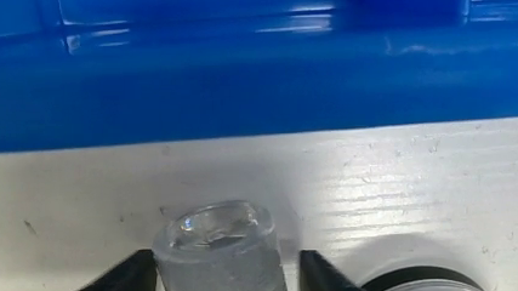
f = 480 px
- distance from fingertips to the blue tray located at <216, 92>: 100 millimeters.
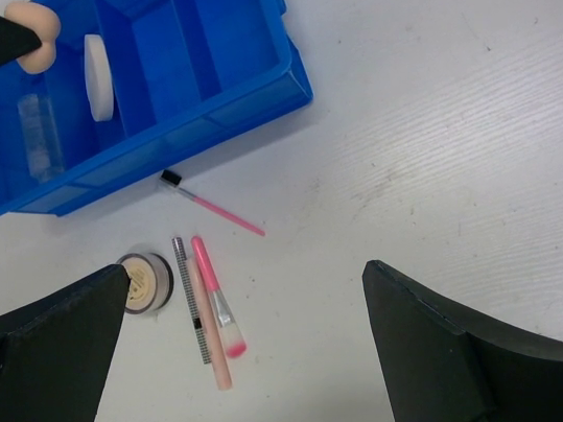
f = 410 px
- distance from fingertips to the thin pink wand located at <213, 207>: 270 millimeters.
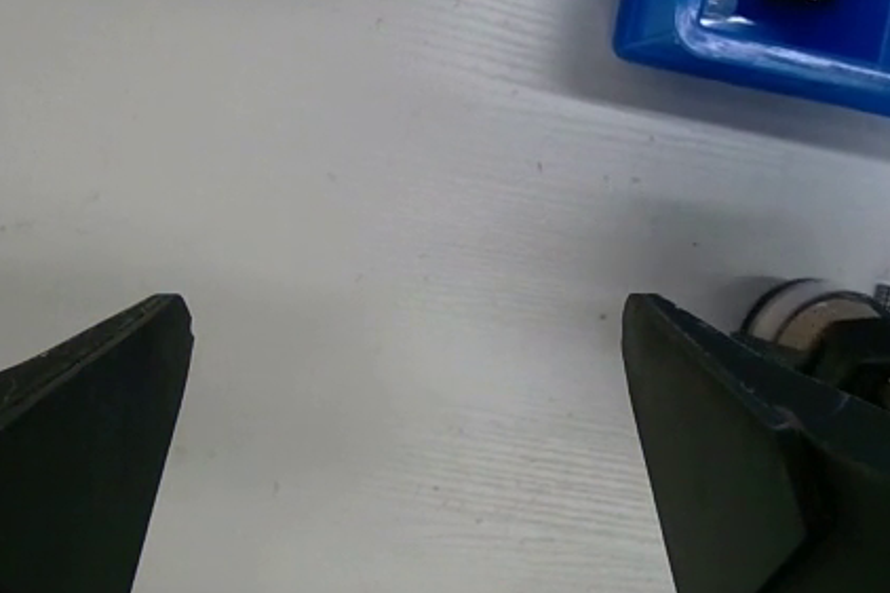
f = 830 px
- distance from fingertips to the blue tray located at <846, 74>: 210 millimeters.
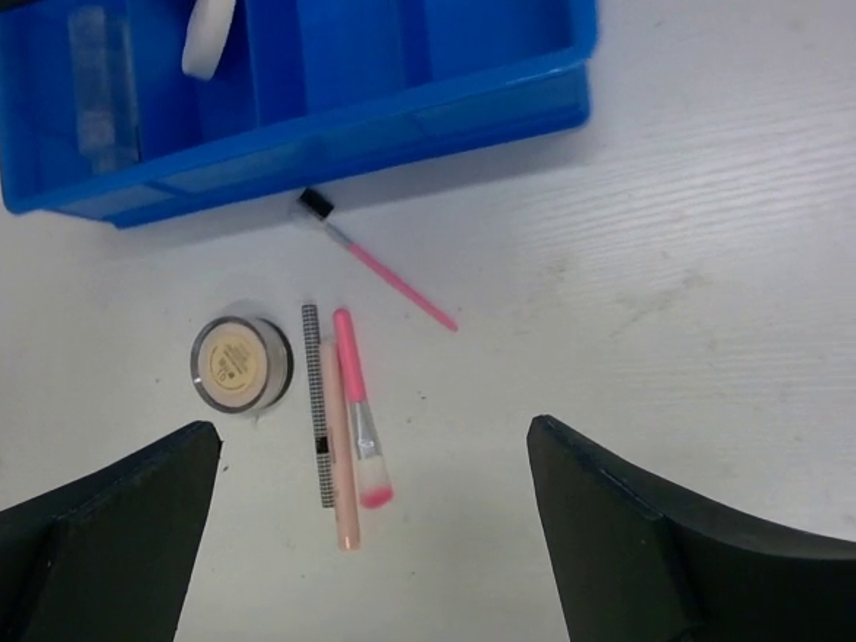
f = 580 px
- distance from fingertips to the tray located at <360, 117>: 172 millimeters.
